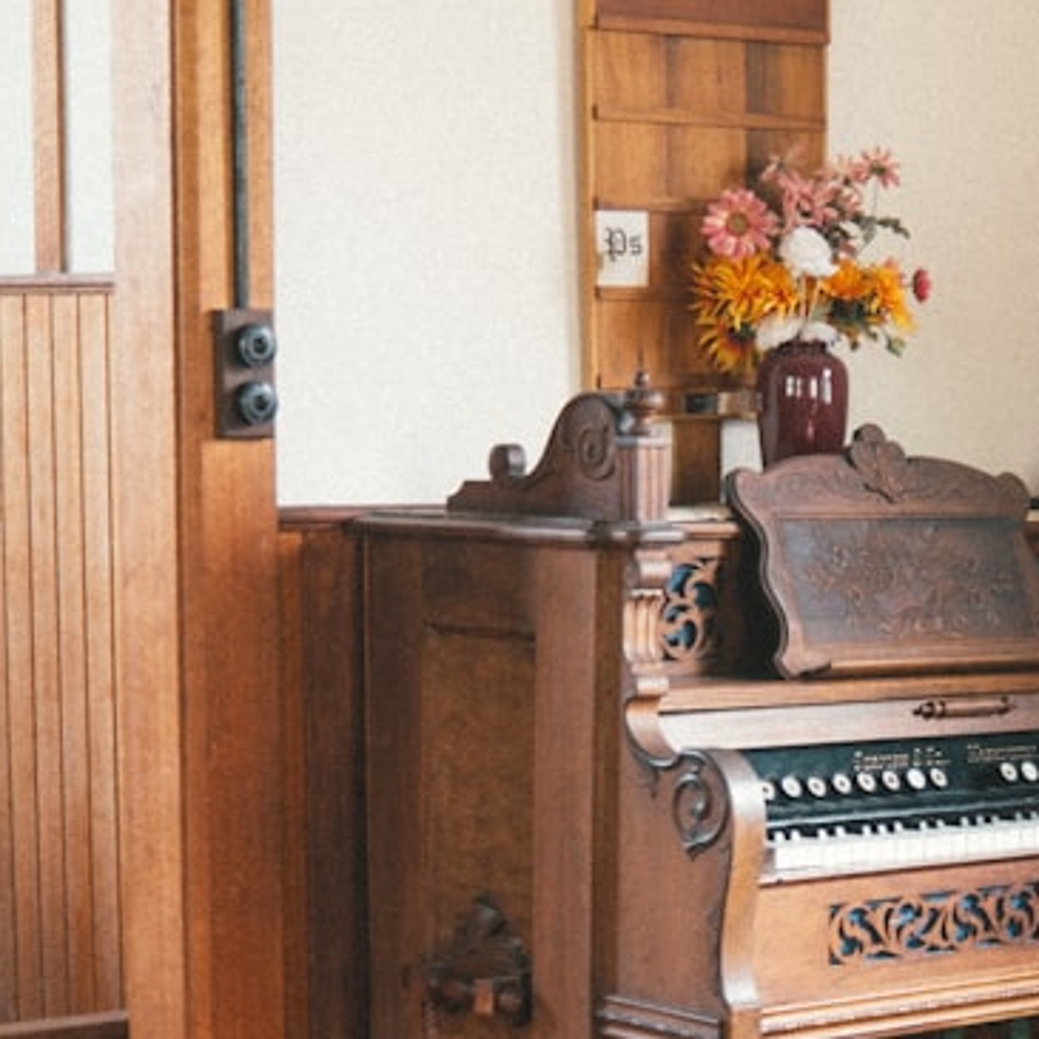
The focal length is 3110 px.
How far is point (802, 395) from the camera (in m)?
4.582
